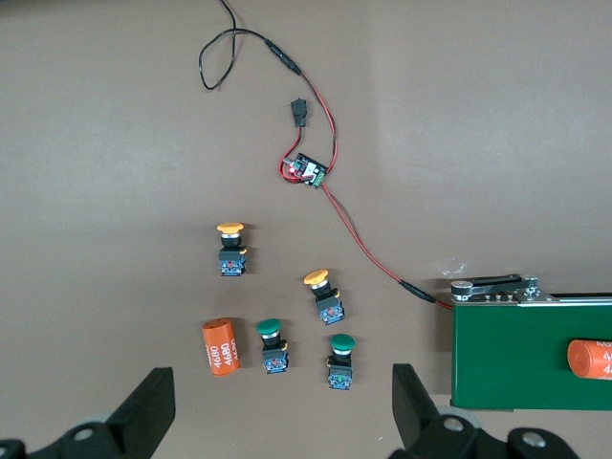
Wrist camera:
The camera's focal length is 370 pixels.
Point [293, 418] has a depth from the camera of 617 mm.
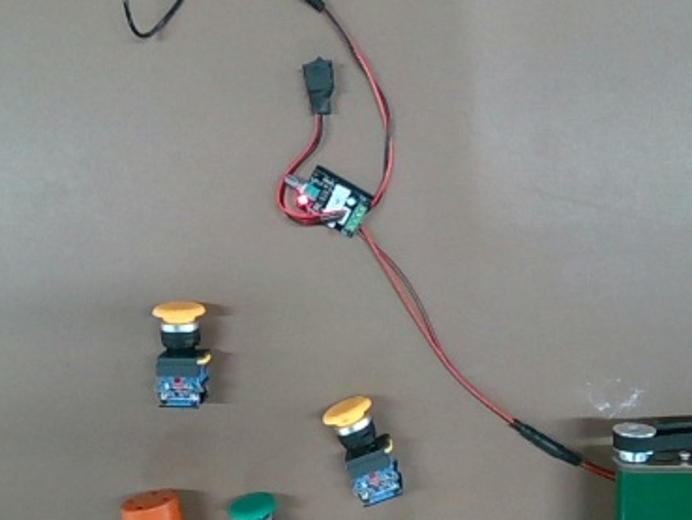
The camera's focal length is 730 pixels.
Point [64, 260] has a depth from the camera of 573 mm.
